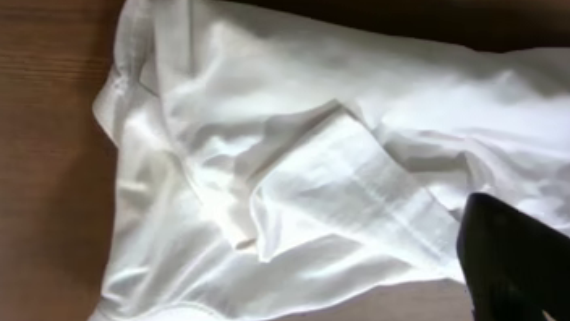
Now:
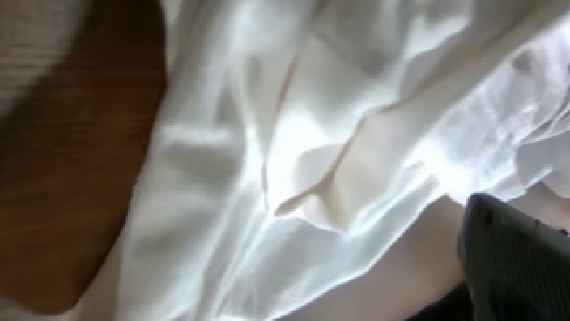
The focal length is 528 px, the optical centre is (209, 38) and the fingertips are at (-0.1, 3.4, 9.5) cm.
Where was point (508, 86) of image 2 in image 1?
[391, 175]
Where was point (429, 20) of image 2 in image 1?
[226, 137]
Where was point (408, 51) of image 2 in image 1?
[222, 154]
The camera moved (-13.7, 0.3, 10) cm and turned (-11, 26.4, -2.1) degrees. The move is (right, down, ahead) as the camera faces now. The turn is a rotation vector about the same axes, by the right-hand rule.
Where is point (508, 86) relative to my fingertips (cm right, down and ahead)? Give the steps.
Match in image 1: (391, 175)
Lens distortion: small
With the camera's turn undone = (391, 175) rotated by (11, -26.4, 2.1) degrees = (135, 67)
Parallax in x = 135 - 508 = -373 px
Pixels from centre = 135 - 209 = -74 px
Depth = (focal length * move right - pixels from centre * move ahead) / parallax = (528 * (-13.7) - (-74) * 10) / (-373) = (-7233.6 - (-740)) / (-373) = -6493.6 / (-373) = 17.4 cm
Right of the camera = (x - centre x) * depth / focal length = (508 - 209) * 17.4 / 528 = 9.9 cm
Down from the camera = (y - centre y) * depth / focal length = (86 - 38) * 17.4 / 528 = 1.6 cm
From the fingertips = (right, down, depth) - fingertips = (9.9, 1.6, 17.4) - (-0.1, 3.4, 9.5) = (10.0, -1.8, 7.9) cm
If I closed now, would that point be between the fingertips? no
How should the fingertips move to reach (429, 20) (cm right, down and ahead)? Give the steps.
Match in image 1: (226, 137)
Lens distortion: small
With the camera's turn undone = (226, 137) rotated by (11, -26.4, 2.1) degrees = (-33, 33)
Parallax in x = -33 - 429 = -462 px
Pixels from centre = -33 - 209 = -242 px
Depth = (focal length * move right - pixels from centre * move ahead) / parallax = (528 * (-13.7) - (-242) * 10) / (-462) = (-7233.6 - (-2420)) / (-462) = -4813.6 / (-462) = 10.4 cm
Right of the camera = (x - centre x) * depth / focal length = (429 - 209) * 10.4 / 528 = 4.3 cm
Down from the camera = (y - centre y) * depth / focal length = (20 - 38) * 10.4 / 528 = -0.4 cm
From the fingertips = (right, down, depth) - fingertips = (4.3, -0.4, 10.4) - (-0.1, 3.4, 9.5) = (4.4, -3.8, 0.9) cm
If I closed now, would that point be between the fingertips? no
